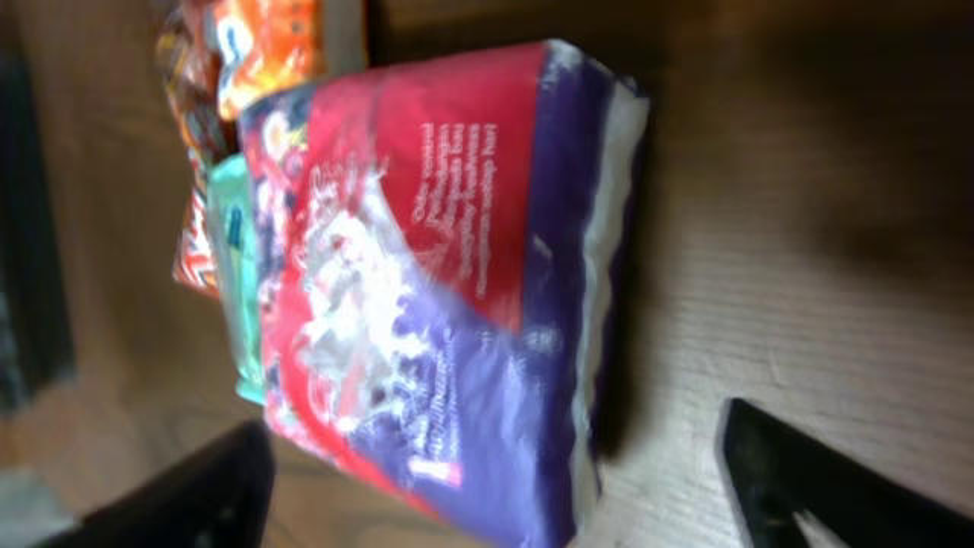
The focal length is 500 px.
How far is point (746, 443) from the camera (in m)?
0.085
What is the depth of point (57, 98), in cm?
40.3
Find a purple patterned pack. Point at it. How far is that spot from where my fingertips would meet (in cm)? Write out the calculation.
Where the fingertips would meet: at (481, 453), depth ≈ 9.5 cm
Purple patterned pack: at (445, 166), depth ≈ 10.5 cm
Forward = object depth - fingertip depth = 10.5 - 9.5 = 1.0 cm
Right of the fingertips ≈ -0.8 cm
Down from the fingertips ≈ -5.7 cm
Total distance = √(forward² + right² + down²) = √(1.0² + (-0.8)² + (-5.7)²) = 5.8 cm
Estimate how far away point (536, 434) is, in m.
0.109
